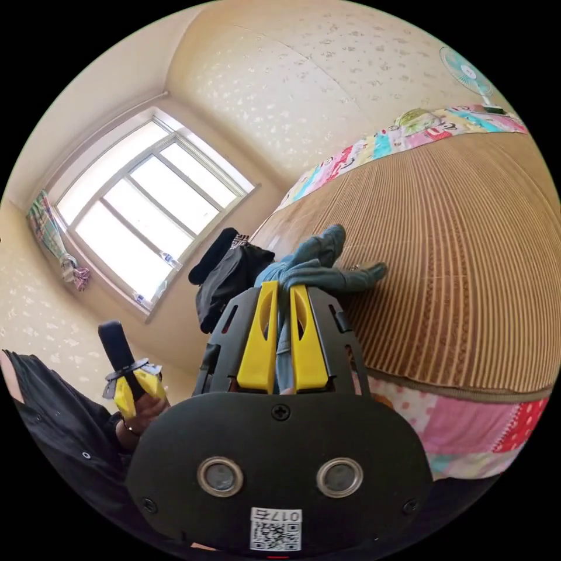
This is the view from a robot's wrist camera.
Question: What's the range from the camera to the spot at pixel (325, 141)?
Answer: approx. 1.31 meters

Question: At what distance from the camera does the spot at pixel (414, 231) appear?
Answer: approx. 0.28 meters

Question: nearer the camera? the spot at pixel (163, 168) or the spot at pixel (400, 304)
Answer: the spot at pixel (400, 304)

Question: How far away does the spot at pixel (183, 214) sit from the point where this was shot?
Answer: approx. 1.77 meters

